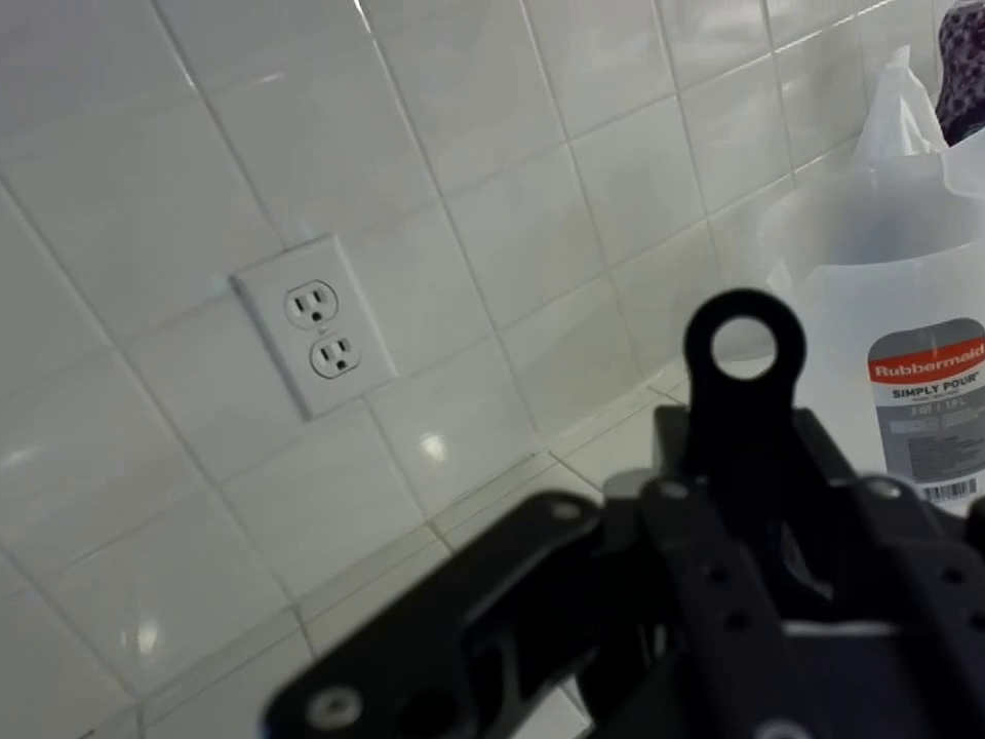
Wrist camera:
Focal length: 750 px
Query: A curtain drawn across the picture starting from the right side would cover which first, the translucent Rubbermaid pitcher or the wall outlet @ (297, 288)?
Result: the translucent Rubbermaid pitcher
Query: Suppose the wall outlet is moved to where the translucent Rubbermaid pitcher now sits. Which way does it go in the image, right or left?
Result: right
